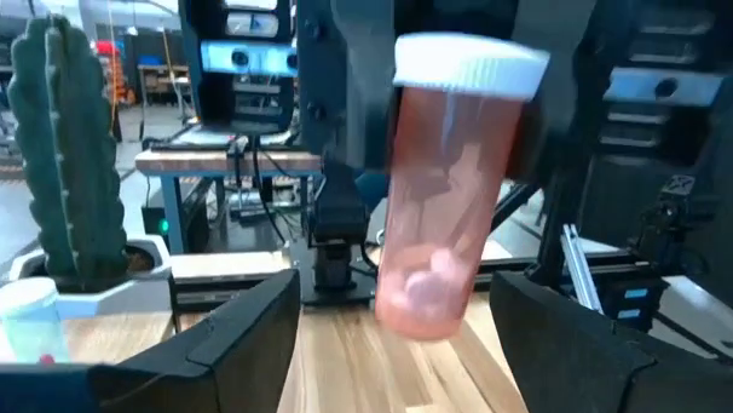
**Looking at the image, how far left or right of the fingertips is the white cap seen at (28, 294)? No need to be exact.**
left by 195 millimeters

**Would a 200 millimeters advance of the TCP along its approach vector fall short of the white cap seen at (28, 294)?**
no

